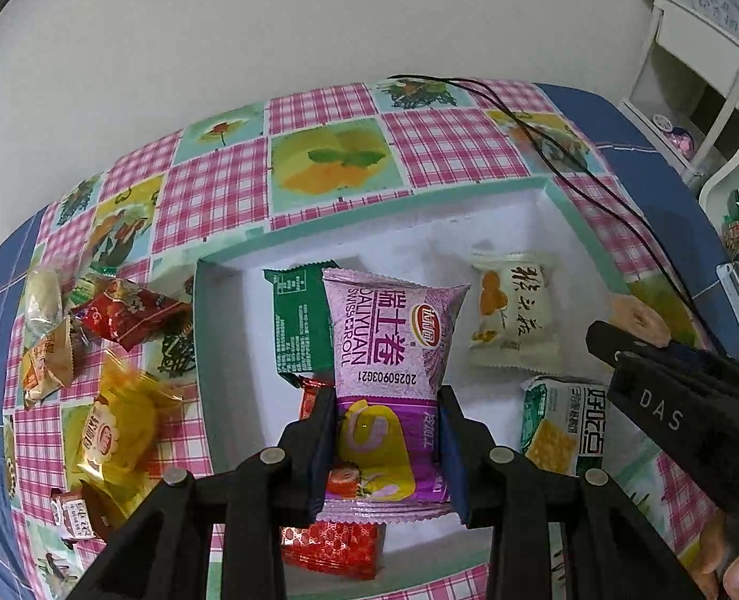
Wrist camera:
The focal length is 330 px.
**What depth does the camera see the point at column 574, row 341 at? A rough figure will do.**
Approximately 8 in.

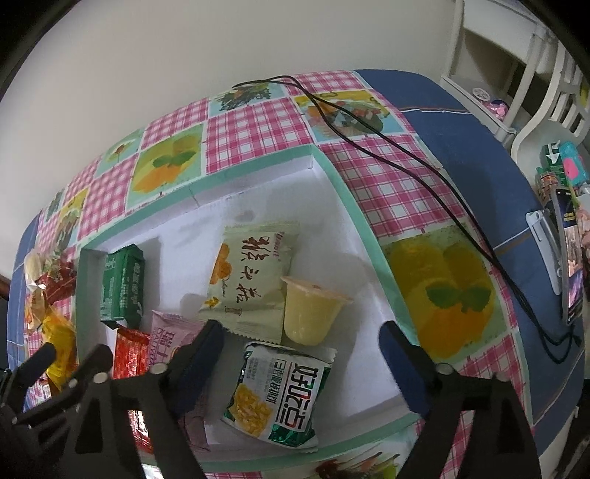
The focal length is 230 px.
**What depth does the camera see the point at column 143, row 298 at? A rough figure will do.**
Approximately 7 in.

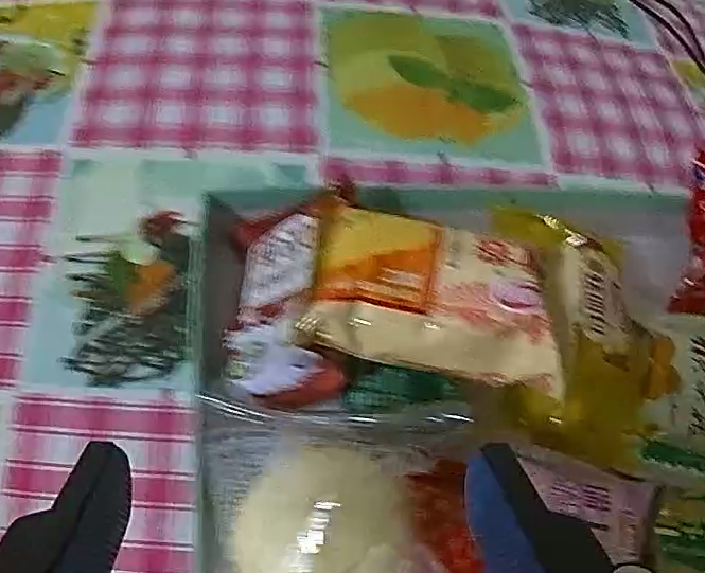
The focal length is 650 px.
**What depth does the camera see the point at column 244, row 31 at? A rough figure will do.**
Approximately 13 in.

